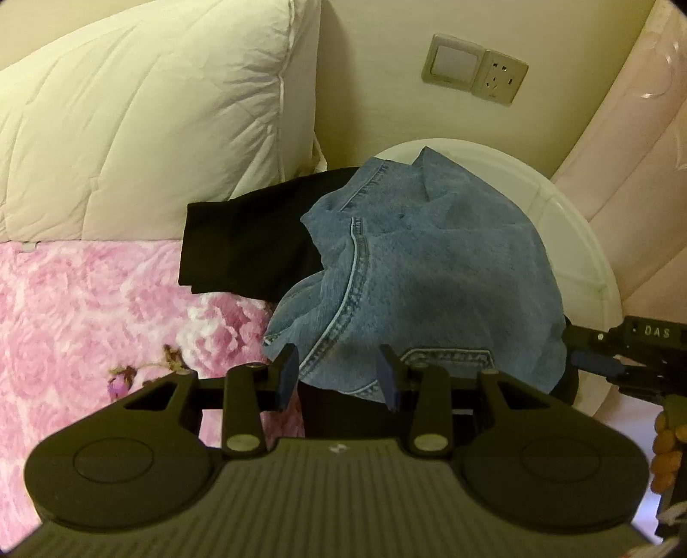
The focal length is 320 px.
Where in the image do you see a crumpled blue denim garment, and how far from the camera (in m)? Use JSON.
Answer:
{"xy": [421, 274], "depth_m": 0.211}

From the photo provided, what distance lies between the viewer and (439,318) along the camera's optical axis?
20.6 cm

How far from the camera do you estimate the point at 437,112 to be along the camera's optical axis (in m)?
0.452

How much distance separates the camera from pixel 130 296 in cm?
31.6

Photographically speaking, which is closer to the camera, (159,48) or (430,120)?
(159,48)

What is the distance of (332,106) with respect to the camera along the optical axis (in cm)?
45.0

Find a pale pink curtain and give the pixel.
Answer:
(644, 128)

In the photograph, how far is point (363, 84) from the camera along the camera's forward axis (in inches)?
16.32

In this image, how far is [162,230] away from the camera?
1.104ft

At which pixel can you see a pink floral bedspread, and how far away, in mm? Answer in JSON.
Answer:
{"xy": [86, 309], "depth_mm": 302}

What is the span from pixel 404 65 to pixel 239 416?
1.561ft

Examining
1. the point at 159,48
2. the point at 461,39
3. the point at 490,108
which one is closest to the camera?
the point at 159,48

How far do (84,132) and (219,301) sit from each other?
0.791 ft

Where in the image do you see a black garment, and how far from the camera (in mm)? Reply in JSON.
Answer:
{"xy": [244, 249], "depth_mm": 331}

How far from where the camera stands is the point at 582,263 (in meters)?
0.397

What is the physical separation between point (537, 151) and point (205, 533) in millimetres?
665

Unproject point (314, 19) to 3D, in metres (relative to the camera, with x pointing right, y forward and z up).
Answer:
(-0.028, 0.282, 0.297)

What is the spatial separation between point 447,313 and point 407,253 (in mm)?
50

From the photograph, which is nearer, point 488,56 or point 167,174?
point 167,174

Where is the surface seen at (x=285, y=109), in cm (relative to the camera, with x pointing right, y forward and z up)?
(-5.8, 31.5, 18.3)

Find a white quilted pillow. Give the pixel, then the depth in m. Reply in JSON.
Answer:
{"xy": [150, 115], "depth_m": 0.236}

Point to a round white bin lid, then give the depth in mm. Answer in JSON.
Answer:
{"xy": [576, 240], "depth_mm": 416}

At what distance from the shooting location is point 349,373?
0.711ft
